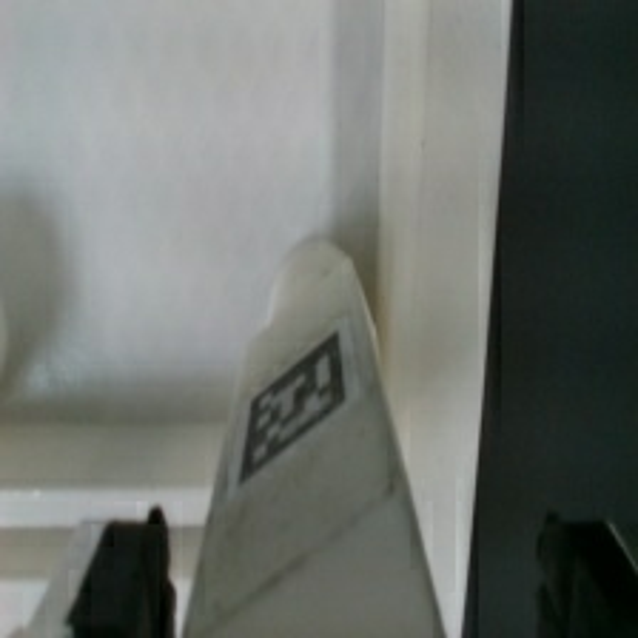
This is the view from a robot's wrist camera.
Of the leg @ 309,428 and the spot at pixel 146,357, the lower depth value goes to the leg @ 309,428.
Measured point to point, the leg @ 309,428 and the spot at pixel 58,129 are 3.9 inches apart.
The spot at pixel 58,129 sits 5.1 inches from the camera.
Measured point to point, the spot at pixel 514,365 and the spot at pixel 24,377 are 6.2 inches apart.
The estimated distance from the spot at pixel 209,328 to the spot at pixel 58,44 is 2.4 inches.
In camera coordinates, the spot at pixel 58,44 has a depth of 5.0 inches.
The distance from the camera to the spot at pixel 209,328 is 5.5 inches.
